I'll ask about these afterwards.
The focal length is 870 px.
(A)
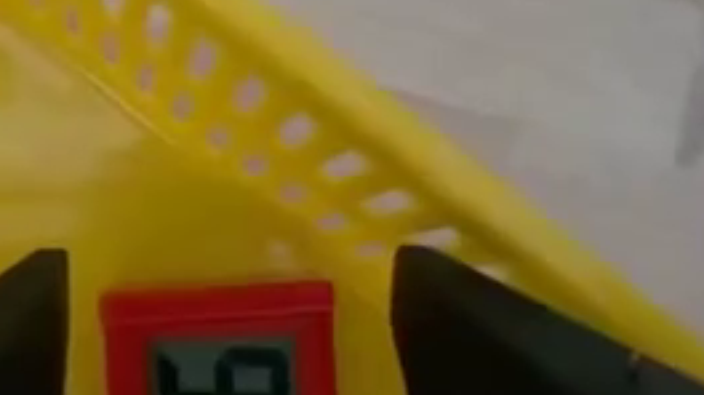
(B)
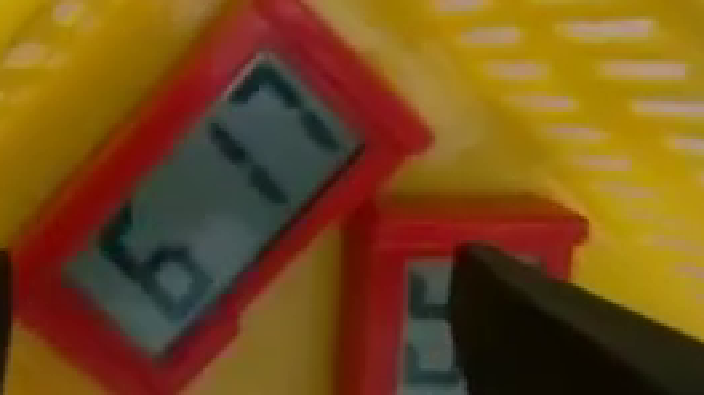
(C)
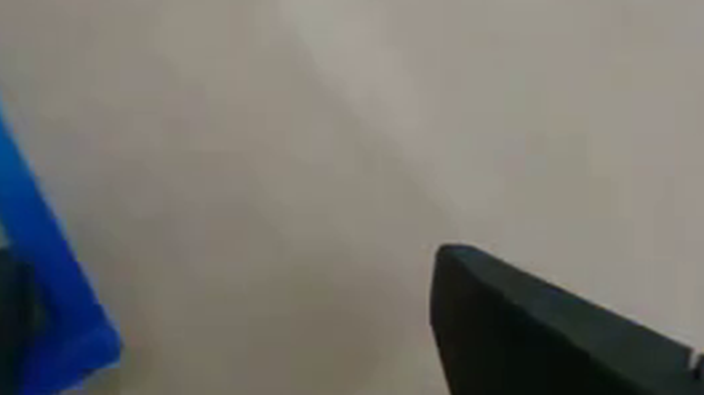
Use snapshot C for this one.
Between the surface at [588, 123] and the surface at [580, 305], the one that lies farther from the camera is the surface at [588, 123].
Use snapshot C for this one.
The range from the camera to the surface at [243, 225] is 129 millimetres.
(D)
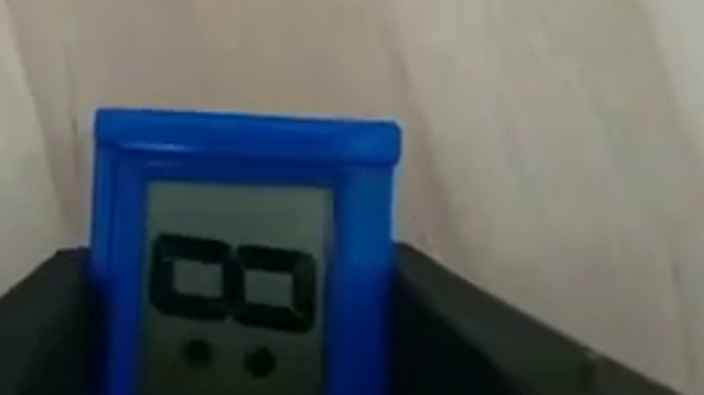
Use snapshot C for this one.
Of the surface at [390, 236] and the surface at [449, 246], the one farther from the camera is the surface at [390, 236].
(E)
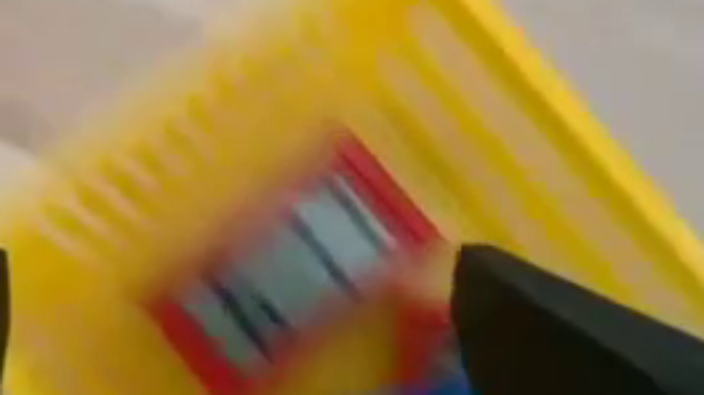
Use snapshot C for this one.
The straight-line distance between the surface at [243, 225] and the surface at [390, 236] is 22 millimetres.
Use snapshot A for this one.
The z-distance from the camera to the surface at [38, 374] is 84 millimetres.
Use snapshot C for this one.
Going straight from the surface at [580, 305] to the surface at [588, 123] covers 59 millimetres.
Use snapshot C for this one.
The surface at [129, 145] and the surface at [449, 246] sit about 47 millimetres from each other.
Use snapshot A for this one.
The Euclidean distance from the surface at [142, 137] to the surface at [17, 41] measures 27 millimetres.
